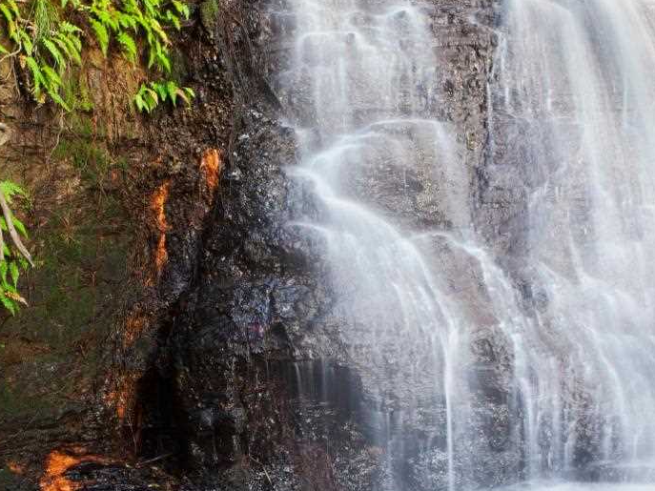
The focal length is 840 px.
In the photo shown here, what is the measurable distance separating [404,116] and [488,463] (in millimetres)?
2862

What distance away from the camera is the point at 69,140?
219 inches

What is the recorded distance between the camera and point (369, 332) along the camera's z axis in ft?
19.0

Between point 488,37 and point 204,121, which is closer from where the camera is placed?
point 204,121

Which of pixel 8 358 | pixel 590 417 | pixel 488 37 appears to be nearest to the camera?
pixel 8 358

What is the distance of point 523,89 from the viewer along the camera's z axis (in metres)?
7.56

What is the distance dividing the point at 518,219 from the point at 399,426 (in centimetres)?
227

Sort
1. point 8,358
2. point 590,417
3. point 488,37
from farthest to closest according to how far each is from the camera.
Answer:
point 488,37 > point 590,417 > point 8,358

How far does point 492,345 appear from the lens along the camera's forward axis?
19.8 ft

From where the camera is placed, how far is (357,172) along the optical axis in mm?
6673

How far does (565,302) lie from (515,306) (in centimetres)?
53

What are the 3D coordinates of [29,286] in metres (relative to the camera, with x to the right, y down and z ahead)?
(-1.91, 0.26, 5.22)

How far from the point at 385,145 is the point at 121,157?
7.03 ft

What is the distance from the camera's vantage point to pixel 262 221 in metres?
6.20

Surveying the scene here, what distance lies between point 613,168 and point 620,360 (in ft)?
6.00

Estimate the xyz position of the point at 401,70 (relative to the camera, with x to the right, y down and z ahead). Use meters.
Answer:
(0.62, -1.49, 7.26)

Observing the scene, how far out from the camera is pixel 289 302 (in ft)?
18.7

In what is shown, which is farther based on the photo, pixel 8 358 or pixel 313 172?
pixel 313 172

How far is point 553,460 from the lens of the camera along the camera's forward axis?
603cm

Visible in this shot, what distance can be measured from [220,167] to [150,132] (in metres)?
0.59

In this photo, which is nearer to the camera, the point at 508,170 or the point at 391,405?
the point at 391,405

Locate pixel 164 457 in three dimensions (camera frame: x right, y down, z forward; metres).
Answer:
(-1.08, 1.40, 5.49)

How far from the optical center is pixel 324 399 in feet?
18.1
